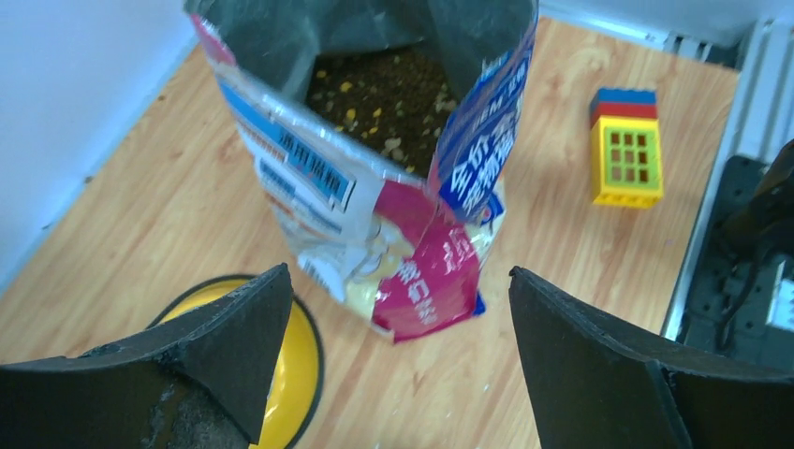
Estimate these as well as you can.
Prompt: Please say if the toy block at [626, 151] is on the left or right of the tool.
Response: Right

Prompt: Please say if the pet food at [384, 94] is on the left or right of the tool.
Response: Left

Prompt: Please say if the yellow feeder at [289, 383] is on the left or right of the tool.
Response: Left

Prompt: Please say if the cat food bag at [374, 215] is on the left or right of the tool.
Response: Left

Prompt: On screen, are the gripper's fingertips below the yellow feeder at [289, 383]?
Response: No

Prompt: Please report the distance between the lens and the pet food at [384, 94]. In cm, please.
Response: 40.0 cm

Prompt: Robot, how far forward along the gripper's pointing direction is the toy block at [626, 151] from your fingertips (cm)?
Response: 26.8 cm

